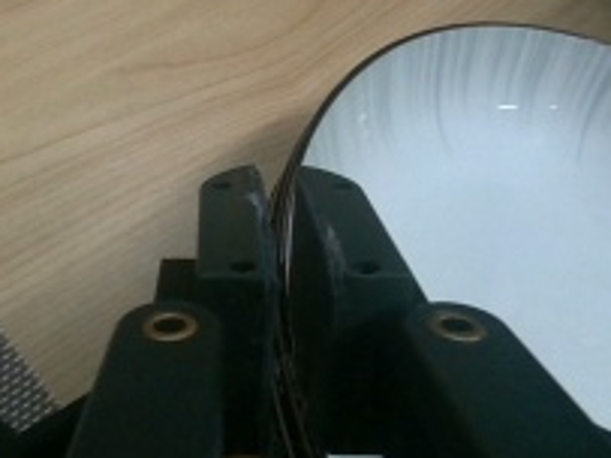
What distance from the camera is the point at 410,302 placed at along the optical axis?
0.081m

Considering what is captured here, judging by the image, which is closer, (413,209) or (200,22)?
(413,209)

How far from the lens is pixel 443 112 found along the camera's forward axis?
189mm

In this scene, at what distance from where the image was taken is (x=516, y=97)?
0.199 m

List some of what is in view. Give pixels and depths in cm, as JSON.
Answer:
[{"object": "top plate", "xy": [597, 233], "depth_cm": 20.4}]

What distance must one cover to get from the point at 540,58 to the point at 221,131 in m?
0.094

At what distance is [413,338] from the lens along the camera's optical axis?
7.1 centimetres

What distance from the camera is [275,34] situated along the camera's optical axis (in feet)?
0.740

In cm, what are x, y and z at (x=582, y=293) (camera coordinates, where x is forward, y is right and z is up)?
(19.5, 7.6, -1.8)

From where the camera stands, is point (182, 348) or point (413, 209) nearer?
point (182, 348)

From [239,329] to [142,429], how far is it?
2.6 cm

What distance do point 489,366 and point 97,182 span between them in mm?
128

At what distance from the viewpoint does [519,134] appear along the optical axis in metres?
0.202

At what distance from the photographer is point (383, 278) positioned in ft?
0.261

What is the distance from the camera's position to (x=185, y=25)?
213 millimetres

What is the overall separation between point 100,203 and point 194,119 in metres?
0.042

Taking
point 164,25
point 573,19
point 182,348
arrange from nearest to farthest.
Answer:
point 182,348 → point 164,25 → point 573,19

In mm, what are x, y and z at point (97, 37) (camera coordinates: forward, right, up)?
(197, -65, 60)
